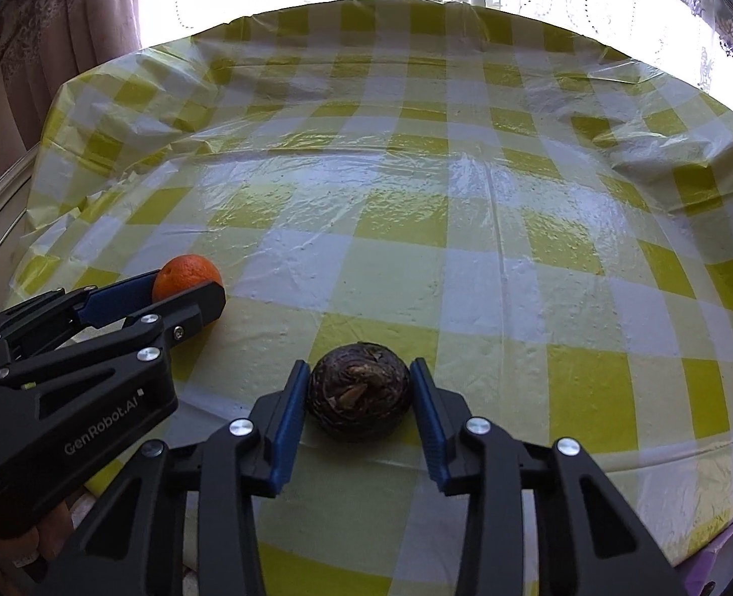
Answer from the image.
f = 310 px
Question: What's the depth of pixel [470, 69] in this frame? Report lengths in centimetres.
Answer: The depth of pixel [470, 69] is 34.4 cm.

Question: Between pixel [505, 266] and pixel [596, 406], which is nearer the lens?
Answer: Between pixel [596, 406] and pixel [505, 266], the one more in the foreground is pixel [596, 406].

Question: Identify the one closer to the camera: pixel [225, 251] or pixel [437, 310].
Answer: In the depth comparison of pixel [225, 251] and pixel [437, 310], the closer one is pixel [437, 310].

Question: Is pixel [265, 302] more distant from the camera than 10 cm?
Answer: yes

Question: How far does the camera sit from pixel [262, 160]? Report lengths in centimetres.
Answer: The estimated depth of pixel [262, 160] from the camera is 26.4 cm.

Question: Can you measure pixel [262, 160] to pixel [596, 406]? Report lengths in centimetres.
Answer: The estimated distance from pixel [596, 406] to pixel [262, 160] is 31.7 cm.

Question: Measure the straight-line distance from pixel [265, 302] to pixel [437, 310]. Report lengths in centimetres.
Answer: The actual distance between pixel [265, 302] and pixel [437, 310] is close to 9.0 cm.

